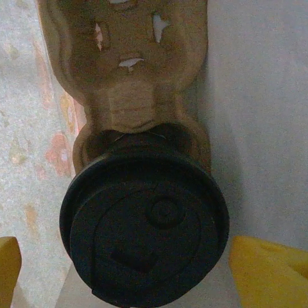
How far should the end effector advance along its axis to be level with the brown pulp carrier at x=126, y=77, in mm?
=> It's 122 millimeters.
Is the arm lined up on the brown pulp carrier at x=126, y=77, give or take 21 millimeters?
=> no
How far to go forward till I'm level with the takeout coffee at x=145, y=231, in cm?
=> 2.2 centimeters ahead.
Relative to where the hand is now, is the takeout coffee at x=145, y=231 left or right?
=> Easy: right.
